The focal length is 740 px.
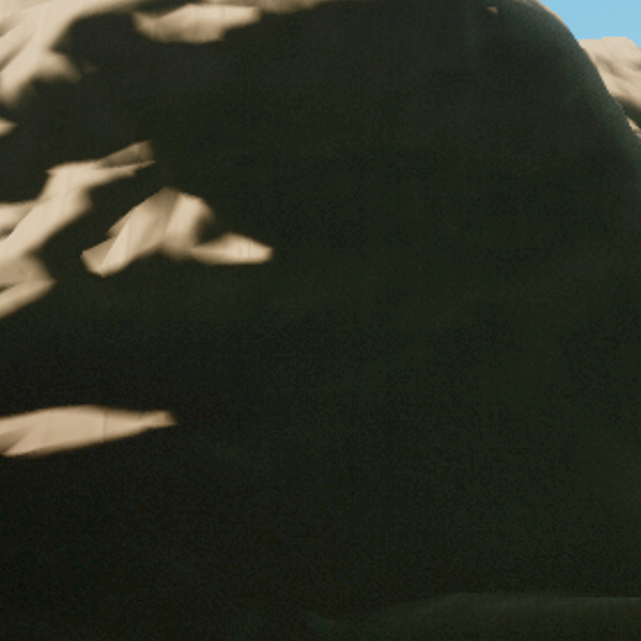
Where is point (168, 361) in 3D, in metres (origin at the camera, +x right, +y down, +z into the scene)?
(-4.83, 1.19, 26.42)

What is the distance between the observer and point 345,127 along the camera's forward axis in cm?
2992

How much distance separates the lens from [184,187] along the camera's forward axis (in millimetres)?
26902

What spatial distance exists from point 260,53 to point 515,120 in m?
13.6

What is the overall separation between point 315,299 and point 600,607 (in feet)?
56.2

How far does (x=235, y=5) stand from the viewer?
90.4 feet

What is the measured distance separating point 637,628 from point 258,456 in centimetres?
1641

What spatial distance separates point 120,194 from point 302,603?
15183 millimetres

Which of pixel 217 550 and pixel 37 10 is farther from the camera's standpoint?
pixel 37 10

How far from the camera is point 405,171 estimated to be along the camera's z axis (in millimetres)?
30588

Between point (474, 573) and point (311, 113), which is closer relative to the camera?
point (474, 573)

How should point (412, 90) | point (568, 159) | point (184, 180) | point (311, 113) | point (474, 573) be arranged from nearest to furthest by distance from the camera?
point (474, 573) < point (184, 180) < point (311, 113) < point (412, 90) < point (568, 159)

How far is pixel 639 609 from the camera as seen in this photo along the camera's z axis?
29.5 metres

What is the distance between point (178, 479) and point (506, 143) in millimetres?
20919

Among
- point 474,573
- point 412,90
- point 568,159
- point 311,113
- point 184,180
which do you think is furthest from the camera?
point 568,159

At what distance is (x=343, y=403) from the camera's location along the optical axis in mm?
27333

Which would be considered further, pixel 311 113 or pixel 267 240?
pixel 311 113

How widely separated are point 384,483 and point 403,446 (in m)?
1.46

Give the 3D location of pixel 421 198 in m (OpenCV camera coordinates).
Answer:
(4.41, -5.32, 31.13)

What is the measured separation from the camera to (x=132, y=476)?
25.8 meters

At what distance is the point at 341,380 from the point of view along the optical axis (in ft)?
89.6

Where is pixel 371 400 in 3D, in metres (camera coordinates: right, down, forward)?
(2.01, 2.82, 27.71)

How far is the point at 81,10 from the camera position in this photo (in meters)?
27.5
